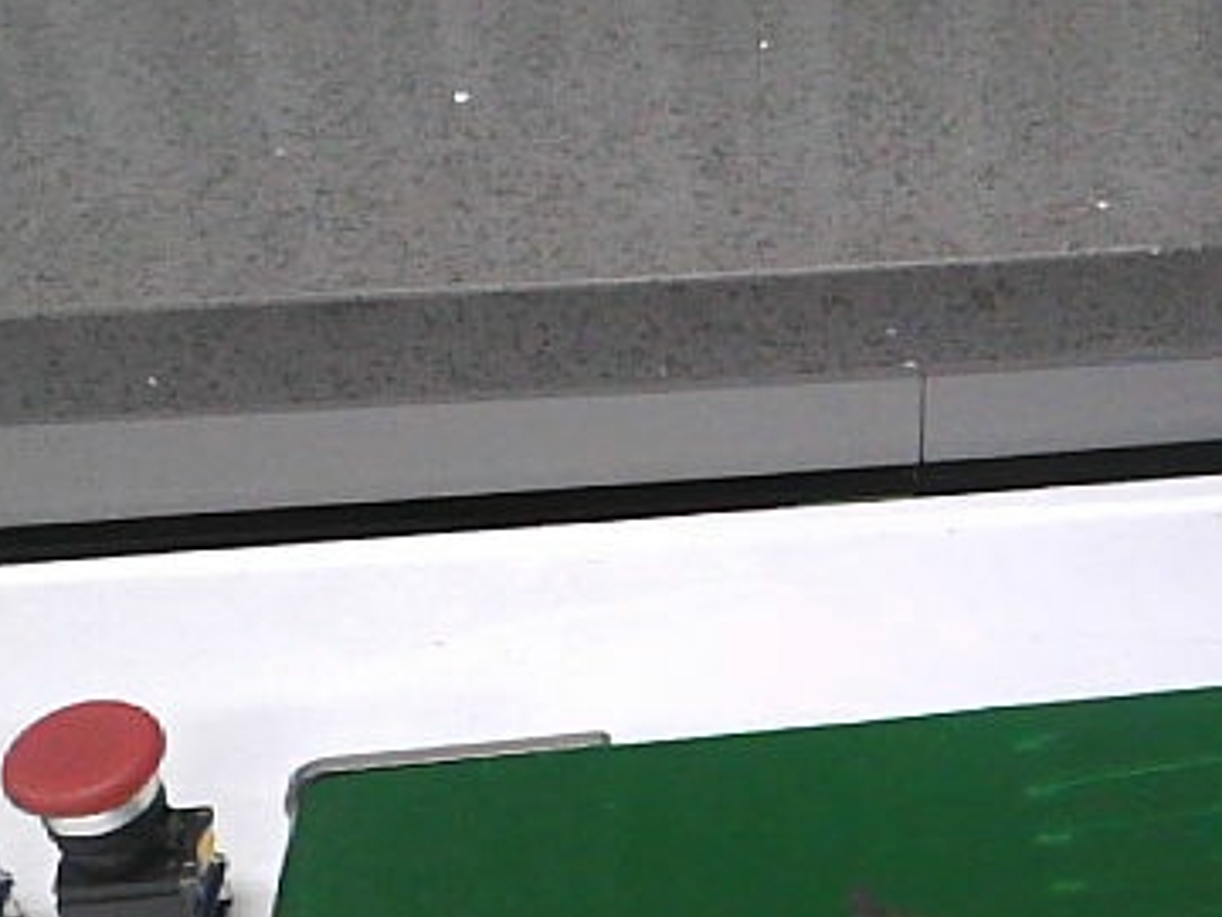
> Find the depth of the red button. [cm] Number only.
41.4
> How wide does the hand have to open to take the red button (cm)? Number only.
3.8
